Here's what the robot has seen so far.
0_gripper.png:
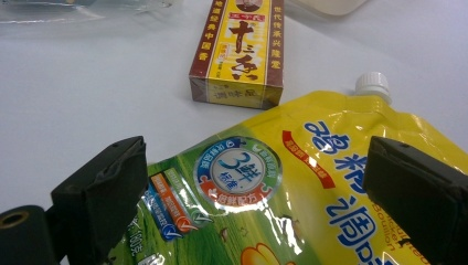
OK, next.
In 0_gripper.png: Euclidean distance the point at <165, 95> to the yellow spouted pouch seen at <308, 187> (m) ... 0.115
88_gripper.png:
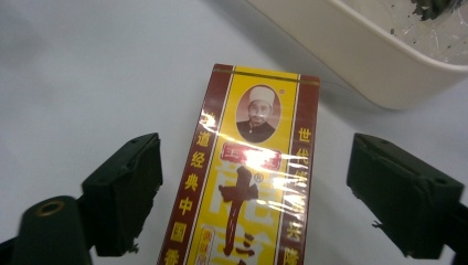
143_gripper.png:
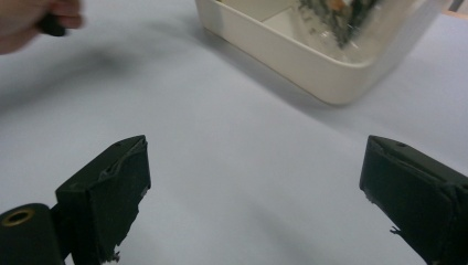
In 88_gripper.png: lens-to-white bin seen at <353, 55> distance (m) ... 0.126
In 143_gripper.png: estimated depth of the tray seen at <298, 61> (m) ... 0.203
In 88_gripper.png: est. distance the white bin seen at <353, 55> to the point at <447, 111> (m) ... 0.073
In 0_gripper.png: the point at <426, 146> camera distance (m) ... 0.142
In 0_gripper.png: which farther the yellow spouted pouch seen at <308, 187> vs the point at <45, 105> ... point at <45, 105>
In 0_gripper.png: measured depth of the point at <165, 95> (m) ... 0.171
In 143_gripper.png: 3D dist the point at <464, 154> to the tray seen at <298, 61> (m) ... 0.143
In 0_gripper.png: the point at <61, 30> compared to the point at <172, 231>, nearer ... point at <172, 231>
